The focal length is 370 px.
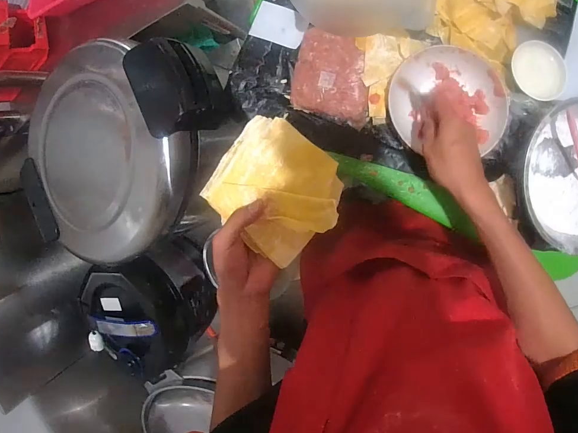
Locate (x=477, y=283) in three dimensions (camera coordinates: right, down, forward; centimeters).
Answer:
(22.5, 7.8, 38.9)

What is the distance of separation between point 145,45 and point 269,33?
0.205 m

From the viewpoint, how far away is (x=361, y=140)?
1.761 feet

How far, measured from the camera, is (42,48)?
0.628m

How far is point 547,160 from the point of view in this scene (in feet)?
1.513

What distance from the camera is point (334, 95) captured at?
0.527 metres

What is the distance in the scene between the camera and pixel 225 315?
1.291 ft

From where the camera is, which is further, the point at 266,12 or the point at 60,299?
the point at 60,299

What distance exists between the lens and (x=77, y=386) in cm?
76.2

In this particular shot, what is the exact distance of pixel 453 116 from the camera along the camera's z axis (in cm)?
38.7

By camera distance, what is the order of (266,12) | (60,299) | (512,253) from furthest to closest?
(60,299) → (266,12) → (512,253)

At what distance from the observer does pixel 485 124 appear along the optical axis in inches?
18.43

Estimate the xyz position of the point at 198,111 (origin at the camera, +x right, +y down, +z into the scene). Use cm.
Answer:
(-12.2, -14.1, 46.4)

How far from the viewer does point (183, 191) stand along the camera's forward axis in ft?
1.682

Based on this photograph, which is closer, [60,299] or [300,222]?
[300,222]

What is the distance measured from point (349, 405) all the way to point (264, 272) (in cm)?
19.0

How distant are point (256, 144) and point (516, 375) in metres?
0.340

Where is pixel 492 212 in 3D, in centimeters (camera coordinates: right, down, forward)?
(22.0, -0.7, 35.2)

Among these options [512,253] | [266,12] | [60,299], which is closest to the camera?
[512,253]

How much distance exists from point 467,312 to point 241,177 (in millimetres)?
279

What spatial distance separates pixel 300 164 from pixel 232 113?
0.823 ft

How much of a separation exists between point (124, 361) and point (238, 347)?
548 mm
